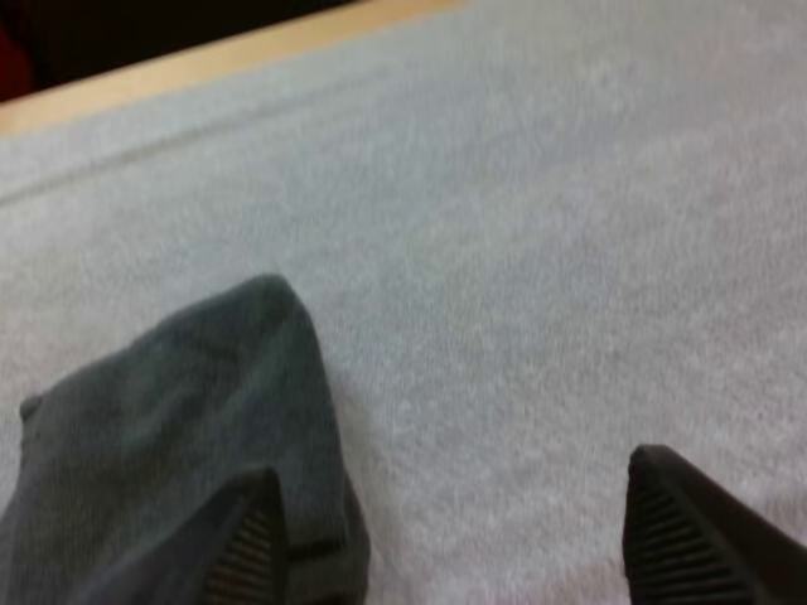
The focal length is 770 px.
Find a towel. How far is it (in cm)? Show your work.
Pixel: (165, 417)
Edge pixels: (21, 442), (338, 439)
Apparent size = sqrt((338 - 21)^2 + (442 - 439)^2) = 317 px
Actual size: about 13.1 cm
Distance = focal length * actual size / apparent size = 770 * 13.1 / 317 = 31.8 cm
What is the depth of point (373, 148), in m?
0.490
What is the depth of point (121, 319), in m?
0.405
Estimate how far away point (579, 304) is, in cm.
38.3
